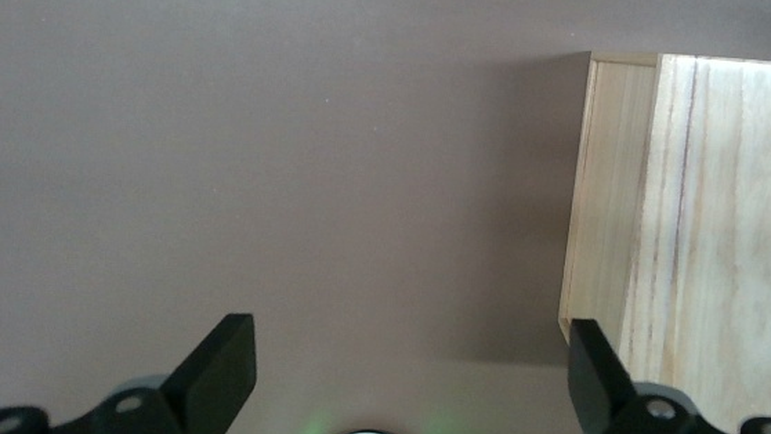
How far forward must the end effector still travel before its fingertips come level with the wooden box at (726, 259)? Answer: 287 millimetres.
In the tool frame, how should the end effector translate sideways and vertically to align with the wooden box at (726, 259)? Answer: 249 millimetres to the right, 59 millimetres down.
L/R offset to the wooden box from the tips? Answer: 249 millimetres to the right.
